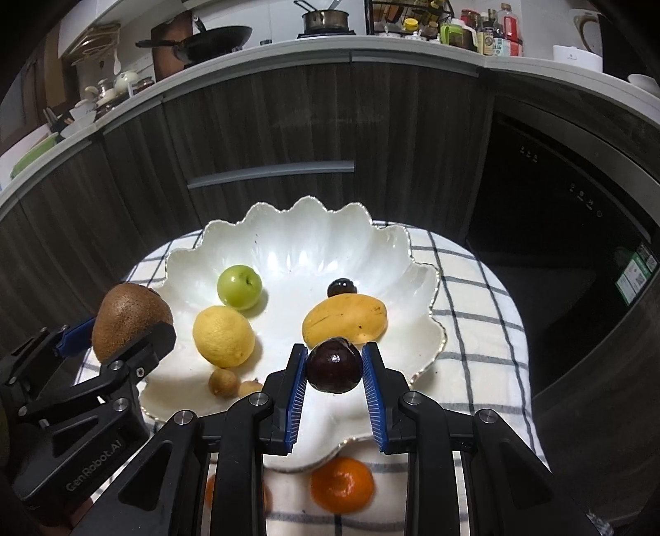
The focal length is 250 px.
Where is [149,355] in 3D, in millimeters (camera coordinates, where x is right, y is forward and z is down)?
(-92, 98, 35)

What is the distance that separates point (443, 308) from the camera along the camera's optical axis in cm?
26.2

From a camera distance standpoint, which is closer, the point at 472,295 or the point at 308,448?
the point at 308,448

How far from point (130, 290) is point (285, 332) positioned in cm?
15.8

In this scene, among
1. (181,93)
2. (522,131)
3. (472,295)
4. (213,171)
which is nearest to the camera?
(472,295)

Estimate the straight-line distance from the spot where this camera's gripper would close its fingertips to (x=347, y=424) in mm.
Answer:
74

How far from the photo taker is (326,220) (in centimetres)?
29.6

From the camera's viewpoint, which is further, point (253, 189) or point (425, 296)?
point (253, 189)

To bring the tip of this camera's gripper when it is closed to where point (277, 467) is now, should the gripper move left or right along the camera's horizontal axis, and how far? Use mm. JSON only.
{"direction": "left", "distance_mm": 33}

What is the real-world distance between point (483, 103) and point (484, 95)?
29 millimetres

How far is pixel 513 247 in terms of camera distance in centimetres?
52.1

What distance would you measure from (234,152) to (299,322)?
67.7cm

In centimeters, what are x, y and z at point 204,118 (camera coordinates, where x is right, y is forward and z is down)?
(-39.6, 57.9, -50.7)

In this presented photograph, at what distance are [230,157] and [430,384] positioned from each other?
80.4 cm

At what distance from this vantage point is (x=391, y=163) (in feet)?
2.257

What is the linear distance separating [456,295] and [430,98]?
58.9 cm

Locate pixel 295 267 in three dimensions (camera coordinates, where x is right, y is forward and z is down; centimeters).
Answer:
(-4.6, 30.5, -2.0)

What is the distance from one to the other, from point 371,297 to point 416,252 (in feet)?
0.449

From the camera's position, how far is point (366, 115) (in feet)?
1.918

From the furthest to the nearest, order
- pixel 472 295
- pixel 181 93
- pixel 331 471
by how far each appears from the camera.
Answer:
pixel 181 93, pixel 472 295, pixel 331 471

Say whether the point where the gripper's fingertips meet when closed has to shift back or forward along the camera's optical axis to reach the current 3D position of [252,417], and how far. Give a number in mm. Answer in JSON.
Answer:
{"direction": "back", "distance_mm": 64}

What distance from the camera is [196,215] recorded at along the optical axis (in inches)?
33.51

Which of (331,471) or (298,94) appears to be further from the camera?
(298,94)

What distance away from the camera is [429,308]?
0.192 meters

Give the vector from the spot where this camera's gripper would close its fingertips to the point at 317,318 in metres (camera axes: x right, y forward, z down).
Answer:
(-0.016, 0.092, -0.007)

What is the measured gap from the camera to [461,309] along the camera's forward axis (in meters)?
0.260

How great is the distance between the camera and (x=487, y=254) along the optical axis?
0.663 metres
